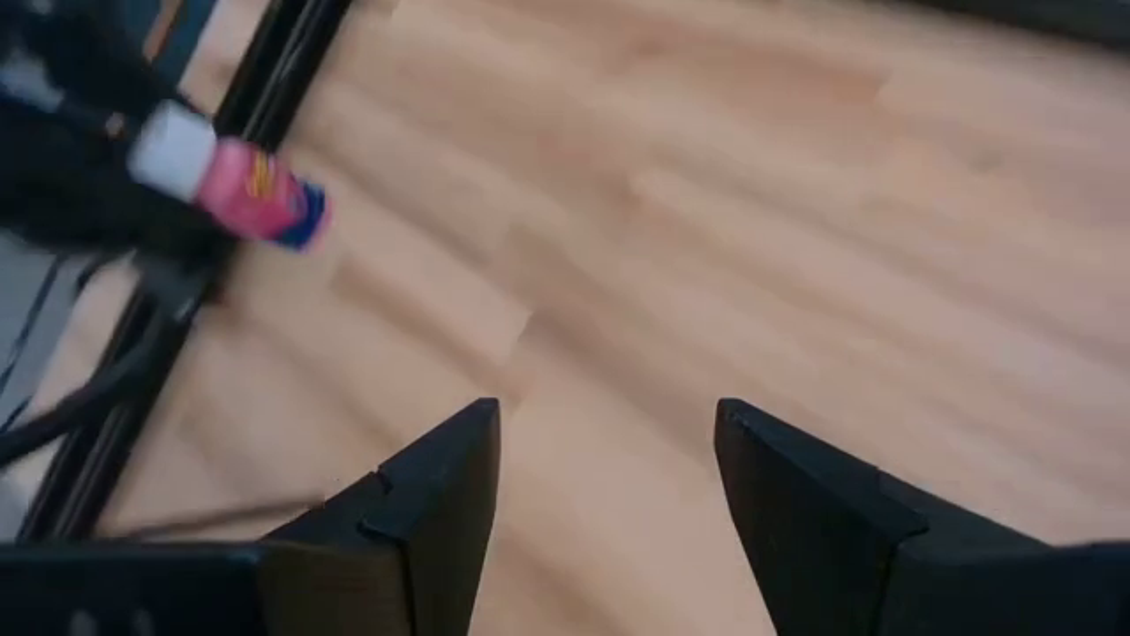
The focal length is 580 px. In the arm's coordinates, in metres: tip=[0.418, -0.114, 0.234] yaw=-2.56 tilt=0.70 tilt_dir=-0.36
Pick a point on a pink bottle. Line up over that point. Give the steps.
Pink bottle: at (239, 177)
Going straight down, the gripper lands at: (772, 426)
Gap right in the image ≈ -0.201 m
Gap up in the image ≈ 0.112 m
Image right, in the arm's axes = (cos(yaw), sin(yaw)) = (cos(-2.56), sin(-2.56)) = (-0.836, -0.549)
Image up, in the arm's axes = (-sin(yaw), cos(yaw)) = (0.549, -0.836)
Move = gap right × image right + gap up × image up = -0.201 × (-0.836, -0.549) + 0.112 × (0.549, -0.836) = (0.230, 0.017) m
Goal = tip + move = (0.418, -0.114) + (0.230, 0.017) = (0.648, -0.097) m
Distance to move = √(0.230² + 0.017²) = 0.231 m
Lined up before the move (within 0.02 m)? 0.231 ≥ 0.02, so no
